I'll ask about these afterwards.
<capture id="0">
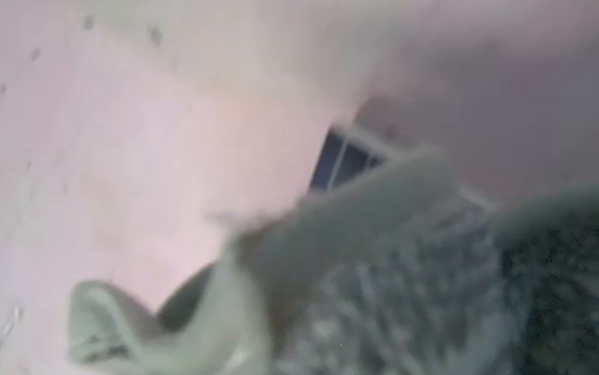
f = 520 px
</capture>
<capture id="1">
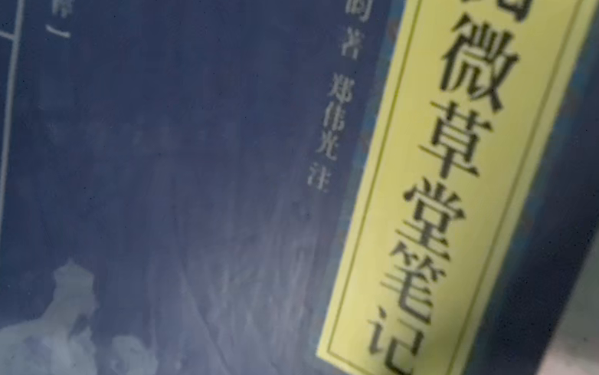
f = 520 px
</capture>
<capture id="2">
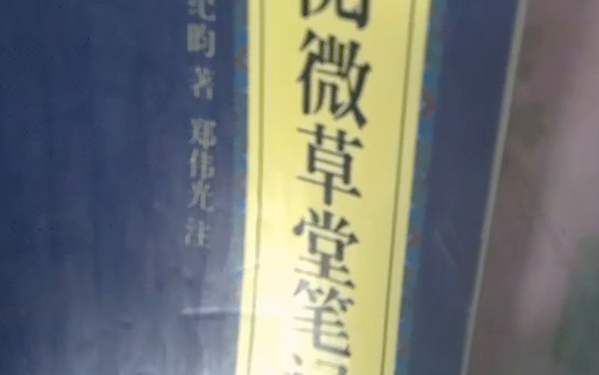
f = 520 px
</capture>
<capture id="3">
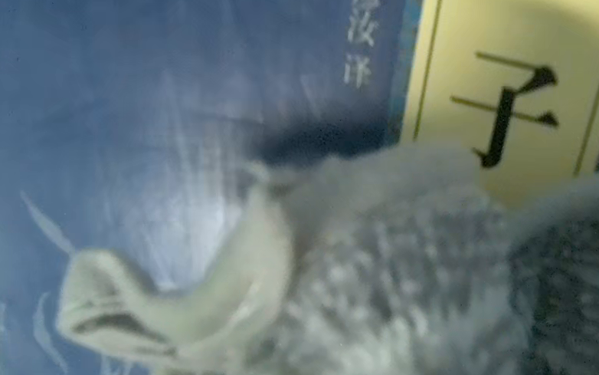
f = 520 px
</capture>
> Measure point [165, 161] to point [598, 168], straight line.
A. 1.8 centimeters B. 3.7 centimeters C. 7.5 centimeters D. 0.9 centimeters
C. 7.5 centimeters
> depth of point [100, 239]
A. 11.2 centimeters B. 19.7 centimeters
A. 11.2 centimeters
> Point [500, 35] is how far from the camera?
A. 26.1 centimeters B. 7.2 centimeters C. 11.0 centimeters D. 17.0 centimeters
B. 7.2 centimeters
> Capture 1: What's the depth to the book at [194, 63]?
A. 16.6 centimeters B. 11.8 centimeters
B. 11.8 centimeters
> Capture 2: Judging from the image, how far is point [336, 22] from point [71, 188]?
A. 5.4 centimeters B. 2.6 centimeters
A. 5.4 centimeters
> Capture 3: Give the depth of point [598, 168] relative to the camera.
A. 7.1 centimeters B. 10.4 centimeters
A. 7.1 centimeters
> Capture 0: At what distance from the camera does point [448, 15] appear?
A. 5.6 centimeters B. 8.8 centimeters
B. 8.8 centimeters
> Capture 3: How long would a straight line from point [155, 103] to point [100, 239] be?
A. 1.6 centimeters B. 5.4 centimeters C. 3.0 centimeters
C. 3.0 centimeters
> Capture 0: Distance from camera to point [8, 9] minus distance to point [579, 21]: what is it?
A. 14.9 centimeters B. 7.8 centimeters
B. 7.8 centimeters
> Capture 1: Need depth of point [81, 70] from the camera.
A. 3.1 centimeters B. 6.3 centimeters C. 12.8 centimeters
C. 12.8 centimeters
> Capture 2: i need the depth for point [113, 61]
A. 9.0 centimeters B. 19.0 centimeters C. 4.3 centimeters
A. 9.0 centimeters
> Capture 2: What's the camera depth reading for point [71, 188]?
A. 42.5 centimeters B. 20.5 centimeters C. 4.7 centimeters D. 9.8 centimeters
D. 9.8 centimeters
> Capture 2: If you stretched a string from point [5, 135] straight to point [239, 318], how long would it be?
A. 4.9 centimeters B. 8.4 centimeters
A. 4.9 centimeters
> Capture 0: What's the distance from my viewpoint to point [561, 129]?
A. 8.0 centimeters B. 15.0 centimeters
A. 8.0 centimeters
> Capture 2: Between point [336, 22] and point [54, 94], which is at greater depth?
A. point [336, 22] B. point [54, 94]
B. point [54, 94]
